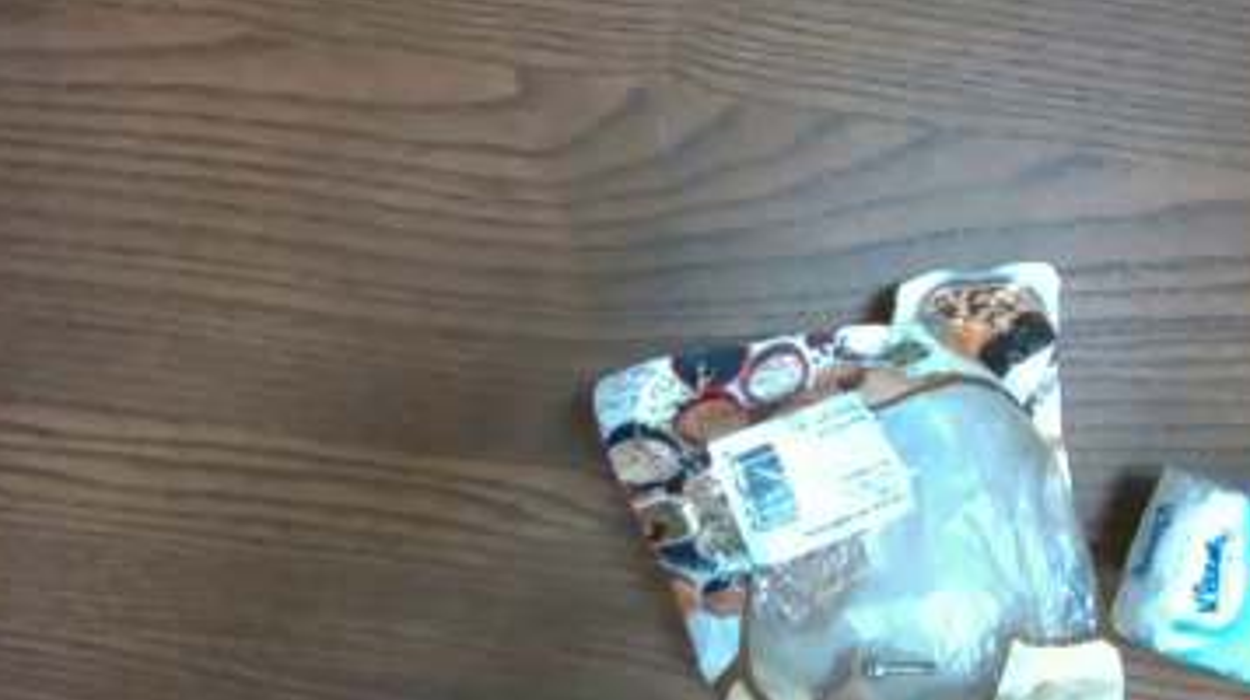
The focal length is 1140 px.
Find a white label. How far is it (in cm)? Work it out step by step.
Pixel: (814, 474)
Opposite edges: (735, 506), (889, 448)
Size in the image = sqrt((889 - 735)^2 + (506 - 448)^2) = 165 px
True size: about 4.7 cm
Depth = focal length * true size / size in the image = 1140 * 4.7 / 165 = 32.5 cm
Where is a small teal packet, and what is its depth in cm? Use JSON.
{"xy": [1241, 582], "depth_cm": 33.3}
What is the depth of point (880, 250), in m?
0.363
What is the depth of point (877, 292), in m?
0.364
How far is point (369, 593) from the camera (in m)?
0.362
